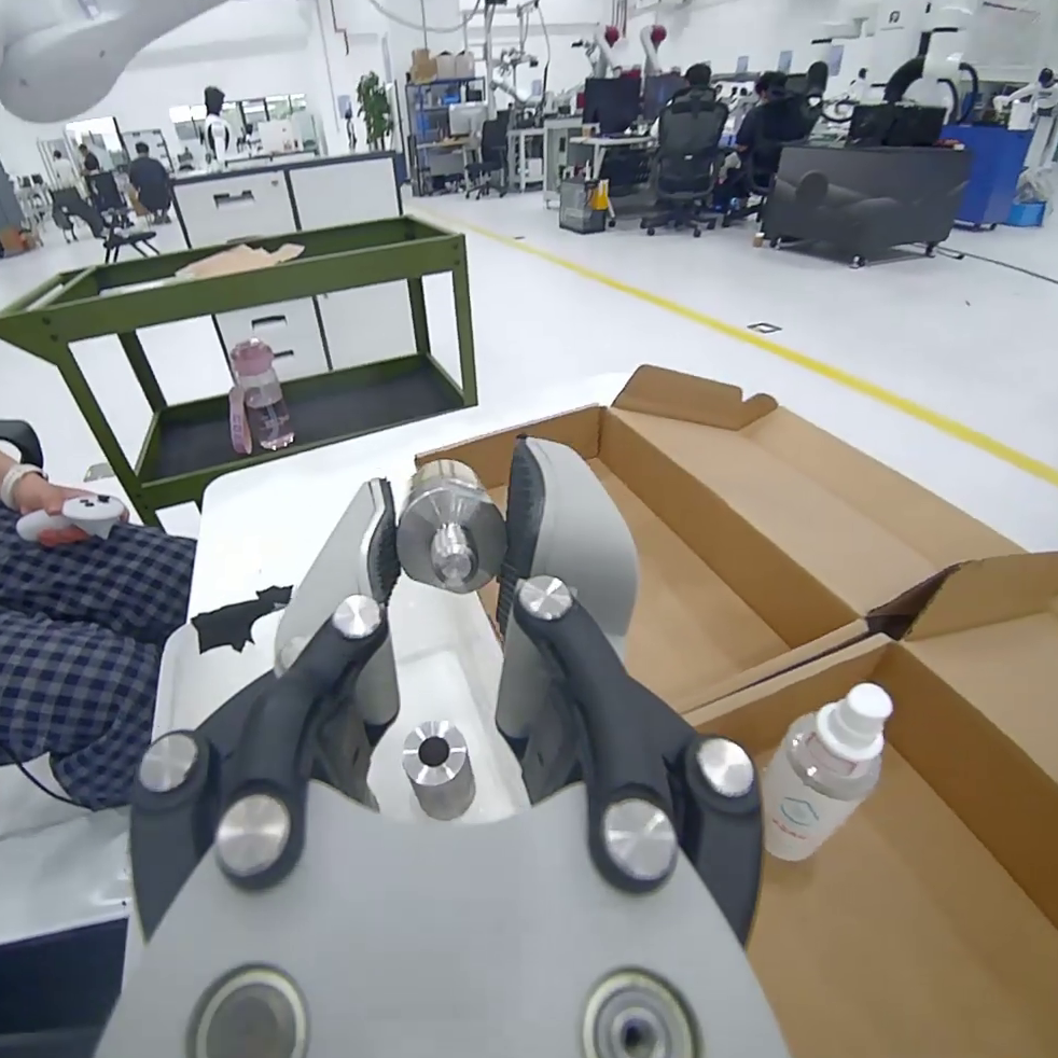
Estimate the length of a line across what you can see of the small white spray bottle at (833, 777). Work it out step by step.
Actual span ≈ 4.1 cm
Endpoints: (785, 735), (861, 802)
Span in the image = √((861 − 785)² + (802 − 735)²) = 101 px
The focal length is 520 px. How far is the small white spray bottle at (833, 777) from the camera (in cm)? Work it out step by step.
Distance = focal length × actual span ÷ span in the image = 520 × 4.1 ÷ 101 = 21.1 cm
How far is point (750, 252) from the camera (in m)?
3.60
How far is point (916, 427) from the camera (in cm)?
162.5
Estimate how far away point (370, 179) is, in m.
1.86
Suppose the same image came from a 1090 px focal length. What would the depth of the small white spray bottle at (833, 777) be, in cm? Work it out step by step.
Distance = focal length × actual span ÷ span in the image = 1090 × 4.1 ÷ 101 = 44.2 cm
